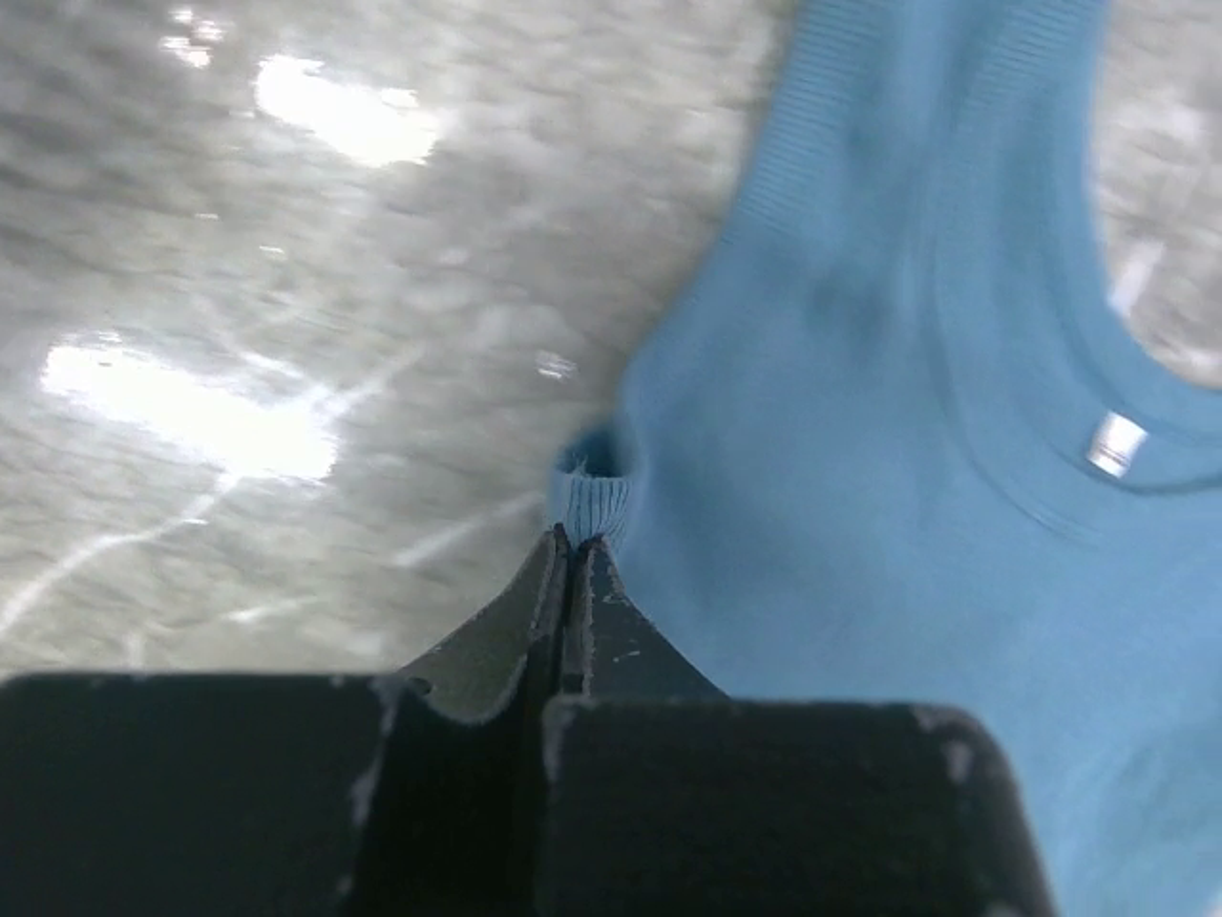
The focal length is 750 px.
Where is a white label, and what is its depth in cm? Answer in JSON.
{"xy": [1112, 446], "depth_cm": 22.4}
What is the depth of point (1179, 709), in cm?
27.0
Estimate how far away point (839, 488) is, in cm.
21.0
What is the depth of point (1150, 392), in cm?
22.0
